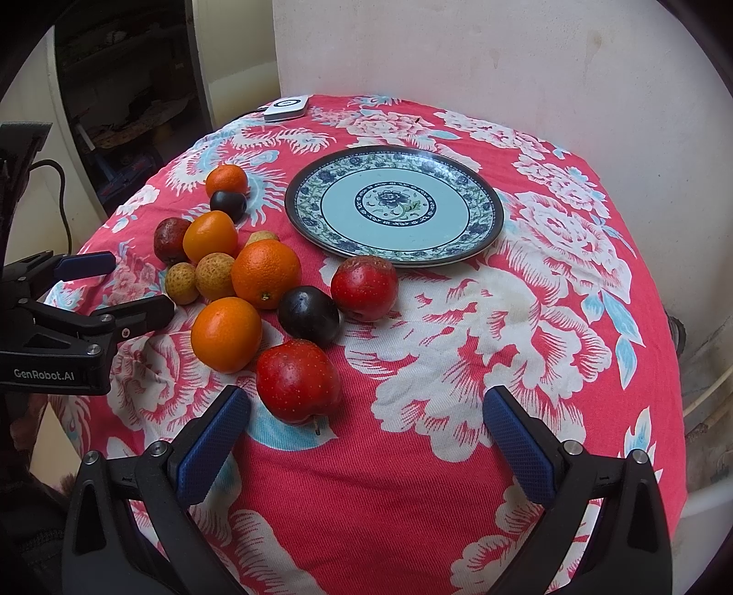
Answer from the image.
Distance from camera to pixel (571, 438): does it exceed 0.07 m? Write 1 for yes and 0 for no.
1
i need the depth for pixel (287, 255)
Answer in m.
Depth: 0.124 m.
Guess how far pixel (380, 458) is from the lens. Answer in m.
It's roughly 0.099 m from the lens.
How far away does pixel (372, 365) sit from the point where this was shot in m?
Pixel (372, 365) sits about 0.122 m away.
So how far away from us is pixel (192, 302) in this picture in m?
Roughly 0.140 m from the viewpoint.
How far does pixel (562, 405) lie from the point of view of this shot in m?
Approximately 0.108 m.
